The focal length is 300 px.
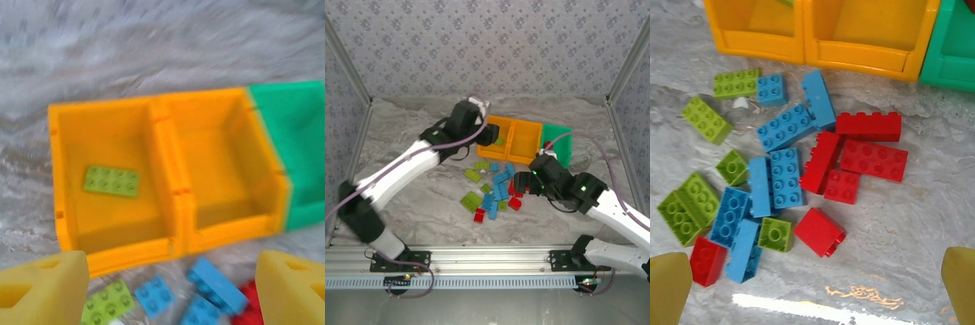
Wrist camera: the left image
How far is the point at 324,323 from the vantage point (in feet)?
0.178

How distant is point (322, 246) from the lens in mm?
380

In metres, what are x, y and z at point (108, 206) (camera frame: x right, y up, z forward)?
(-0.065, -0.053, 0.359)

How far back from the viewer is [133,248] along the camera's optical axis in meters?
0.301

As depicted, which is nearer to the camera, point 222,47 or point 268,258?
point 268,258

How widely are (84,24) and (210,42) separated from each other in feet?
0.713

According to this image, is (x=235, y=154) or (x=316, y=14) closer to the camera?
(x=235, y=154)

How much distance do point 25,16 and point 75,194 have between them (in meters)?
0.286

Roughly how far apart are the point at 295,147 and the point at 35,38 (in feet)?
1.428

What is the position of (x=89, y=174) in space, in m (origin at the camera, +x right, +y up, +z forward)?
(-0.089, -0.014, 0.362)

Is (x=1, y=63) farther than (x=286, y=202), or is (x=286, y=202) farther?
(x=1, y=63)

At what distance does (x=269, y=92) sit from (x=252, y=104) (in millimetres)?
39

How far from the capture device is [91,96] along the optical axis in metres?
0.428

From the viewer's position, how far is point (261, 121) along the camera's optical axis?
1.163 ft

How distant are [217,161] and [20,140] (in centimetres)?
26.2

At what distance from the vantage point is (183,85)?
0.464 meters

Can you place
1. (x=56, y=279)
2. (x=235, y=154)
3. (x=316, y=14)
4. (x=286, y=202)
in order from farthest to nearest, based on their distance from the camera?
(x=316, y=14) → (x=235, y=154) → (x=286, y=202) → (x=56, y=279)

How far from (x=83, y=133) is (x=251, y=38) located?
37.3 centimetres

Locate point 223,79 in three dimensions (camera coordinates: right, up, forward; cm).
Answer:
(10.0, 13.6, 48.3)

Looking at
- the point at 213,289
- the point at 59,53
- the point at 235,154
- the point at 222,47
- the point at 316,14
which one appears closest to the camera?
the point at 213,289

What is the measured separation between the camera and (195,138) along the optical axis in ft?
1.375

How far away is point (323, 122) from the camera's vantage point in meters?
0.402

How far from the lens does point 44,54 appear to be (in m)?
0.450
